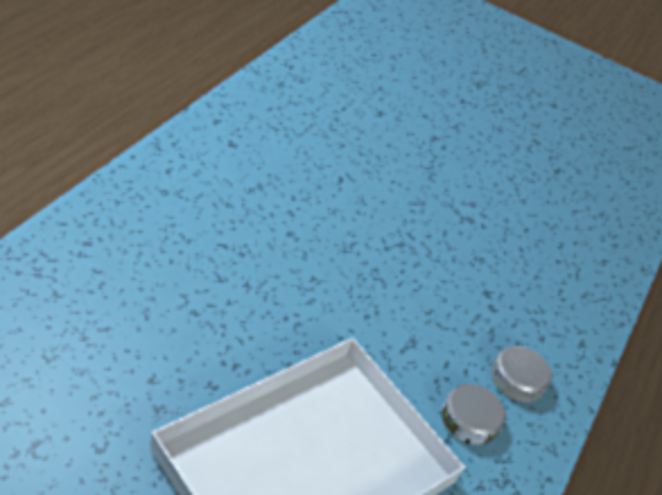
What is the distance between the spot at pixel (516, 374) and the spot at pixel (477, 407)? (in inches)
3.9 inches.

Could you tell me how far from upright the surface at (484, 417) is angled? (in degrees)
89°.

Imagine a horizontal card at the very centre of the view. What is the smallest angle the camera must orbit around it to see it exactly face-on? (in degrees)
47°.

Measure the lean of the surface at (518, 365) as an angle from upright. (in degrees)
90°.

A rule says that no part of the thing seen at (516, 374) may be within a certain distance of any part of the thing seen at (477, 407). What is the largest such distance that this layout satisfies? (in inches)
1.4 inches.

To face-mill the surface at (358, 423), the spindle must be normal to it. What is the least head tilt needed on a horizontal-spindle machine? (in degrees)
90°.

